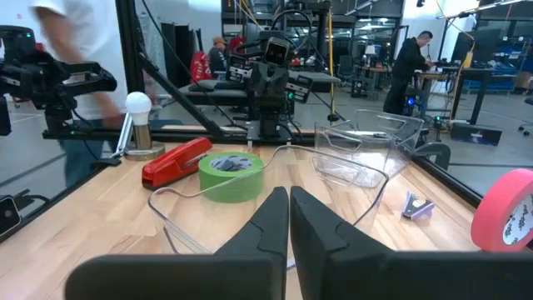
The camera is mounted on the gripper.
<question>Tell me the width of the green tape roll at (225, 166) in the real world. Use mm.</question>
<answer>Around 114 mm across.</answer>
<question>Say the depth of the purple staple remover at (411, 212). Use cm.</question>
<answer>Approximately 43.7 cm.</answer>
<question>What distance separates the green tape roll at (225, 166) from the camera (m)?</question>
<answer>The camera is 0.504 m from the green tape roll at (225, 166).</answer>
